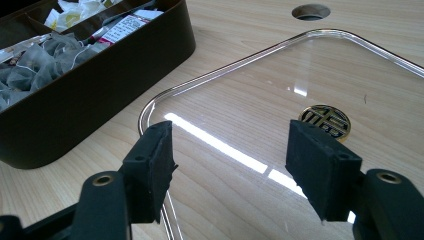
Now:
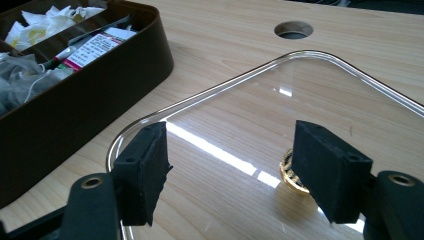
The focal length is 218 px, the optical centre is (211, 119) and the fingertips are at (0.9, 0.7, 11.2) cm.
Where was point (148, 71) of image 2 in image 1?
[173, 48]
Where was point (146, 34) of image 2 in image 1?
[172, 14]
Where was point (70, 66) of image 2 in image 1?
[105, 43]
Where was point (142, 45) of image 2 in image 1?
[169, 23]
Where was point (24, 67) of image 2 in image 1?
[67, 43]
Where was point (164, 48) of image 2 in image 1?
[188, 28]
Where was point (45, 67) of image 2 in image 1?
[83, 44]
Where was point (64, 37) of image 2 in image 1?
[95, 20]
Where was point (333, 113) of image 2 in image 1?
[348, 84]
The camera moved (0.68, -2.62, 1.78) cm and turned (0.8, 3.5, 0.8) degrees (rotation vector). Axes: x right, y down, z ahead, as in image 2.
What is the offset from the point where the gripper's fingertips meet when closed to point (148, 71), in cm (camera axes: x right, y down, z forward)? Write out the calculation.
Match in image 1: (173, 48)
Lens distortion: small
Without the rotation = (173, 48) rotated by (-0.8, -3.5, -0.8) degrees = (158, 51)
Disparity in y = 51 - 71 = -20 px
Pixels from centre = 51 - 119 = -68 px
Depth = (focal length × move down - pixels from centre × move ahead) / disparity = (218 × (-2.62) - (-68) × 1.78) / (-20) = (-571.16 - (-121.04)) / (-20) = -450.12 / (-20) = 22.5 cm
Right of the camera = (x - centre x) × depth / focal length = (148 - 211) × 22.5 / 218 = -6.5 cm
Down from the camera = (y - centre y) × depth / focal length = (71 - 119) × 22.5 / 218 = -5.0 cm
From the fingertips = (right, down, depth) - fingertips = (-6.5, -5.0, 22.5) - (0.9, 0.7, 11.2) = (-7.4, -5.7, 11.3) cm
Is that point where the fingertips would close? no
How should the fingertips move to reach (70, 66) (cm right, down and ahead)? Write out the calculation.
Match in image 1: (105, 43)
Lens distortion: small
Without the rotation = (105, 43) rotated by (-0.8, -3.5, -0.8) degrees = (87, 46)
Disparity in y = 46 - 66 = -20 px
Pixels from centre = 46 - 119 = -73 px
Depth = (focal length × move down - pixels from centre × move ahead) / disparity = (218 × (-2.62) - (-73) × 1.78) / (-20) = (-571.16 - (-129.94)) / (-20) = -441.22 / (-20) = 22.1 cm
Right of the camera ≈ -14.4 cm
Down from the camera ≈ -5.5 cm
From the fingertips = (right, down, depth) - fingertips = (-14.4, -5.5, 22.1) - (0.9, 0.7, 11.2) = (-15.3, -6.2, 10.9) cm
Is that point where the fingertips would close? no
